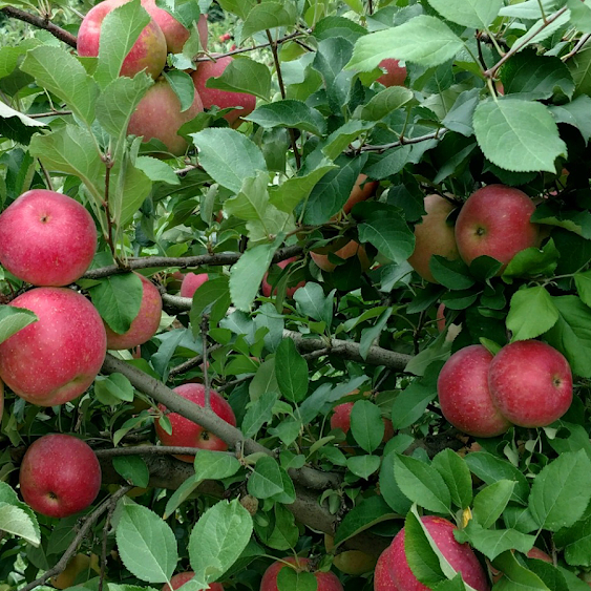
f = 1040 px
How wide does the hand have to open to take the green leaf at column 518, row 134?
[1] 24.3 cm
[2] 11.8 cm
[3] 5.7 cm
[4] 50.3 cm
[3] 5.7 cm
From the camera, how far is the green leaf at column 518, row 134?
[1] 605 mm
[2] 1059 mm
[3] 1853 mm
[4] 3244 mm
[1] 605 mm
